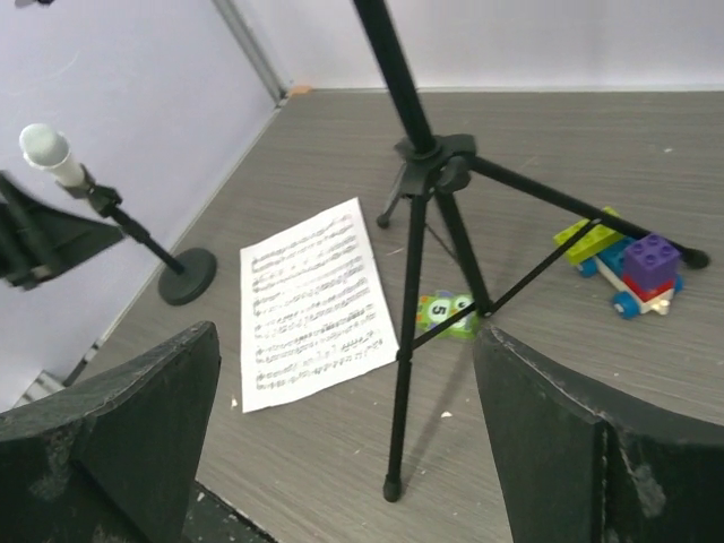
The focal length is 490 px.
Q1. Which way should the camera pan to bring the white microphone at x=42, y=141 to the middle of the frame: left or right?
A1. Left.

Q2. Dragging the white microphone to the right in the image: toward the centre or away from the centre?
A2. Toward the centre.

